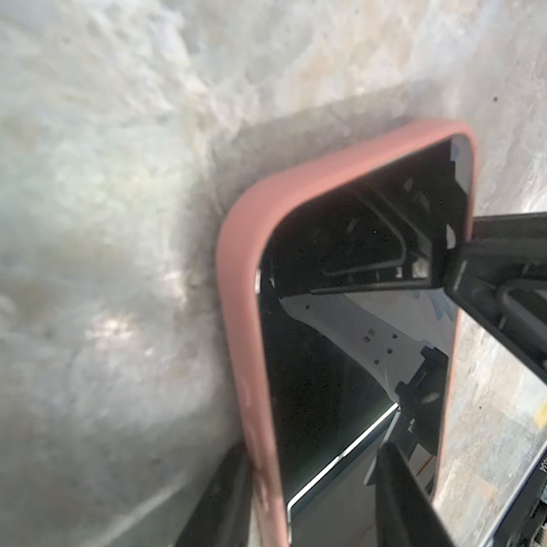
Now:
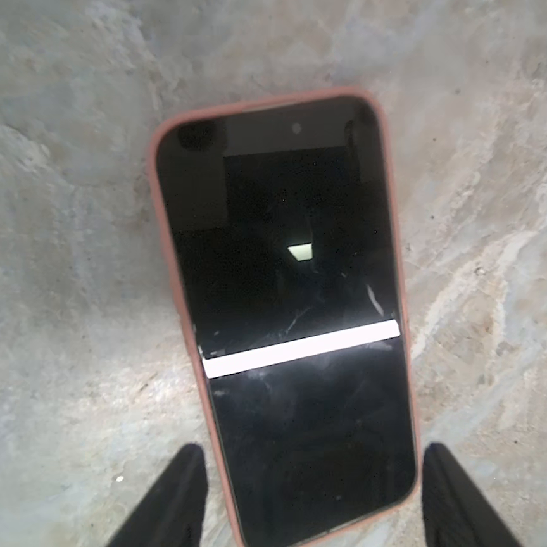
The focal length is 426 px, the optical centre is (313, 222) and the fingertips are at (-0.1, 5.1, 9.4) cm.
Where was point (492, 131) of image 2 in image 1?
[509, 137]
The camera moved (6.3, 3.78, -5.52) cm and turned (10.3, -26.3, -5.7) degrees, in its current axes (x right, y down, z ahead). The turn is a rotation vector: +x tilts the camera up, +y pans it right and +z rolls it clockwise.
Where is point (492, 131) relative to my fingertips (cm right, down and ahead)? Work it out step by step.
Same point in image 1: (509, 137)
Lens distortion: small
Corrected for the turn = (509, 137) rotated by (-10.3, 26.3, 5.7) degrees = (838, 237)
Shift in x = 838 - 492 = 346 px
Pixels from centre = 838 - 313 = 525 px
Depth = (focal length × move right - pixels from centre × move ahead) / shift = (426 × 6.3 - 525 × (-5.52)) / 346 = (2683.8 - (-2898)) / 346 = 5581.8 / 346 = 16.1 cm
Right of the camera ≈ 6.8 cm
Down from the camera ≈ -3.2 cm
From the fingertips = (right, down, depth) - fingertips = (6.8, -3.2, 16.1) - (-0.1, 5.1, 9.4) = (6.9, -8.3, 6.7) cm
Between the fingers? no
